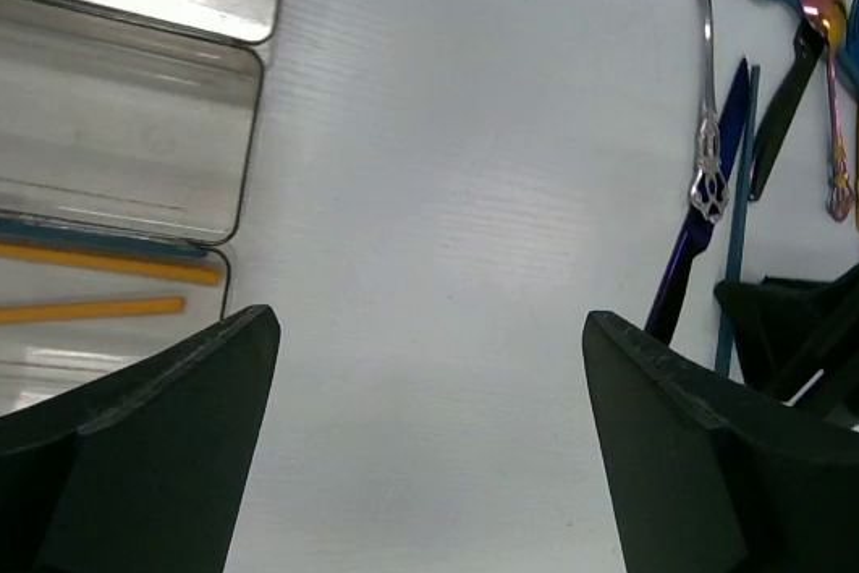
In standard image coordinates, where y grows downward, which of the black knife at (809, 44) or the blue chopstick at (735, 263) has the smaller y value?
The black knife
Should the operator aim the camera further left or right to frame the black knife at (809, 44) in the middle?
Right
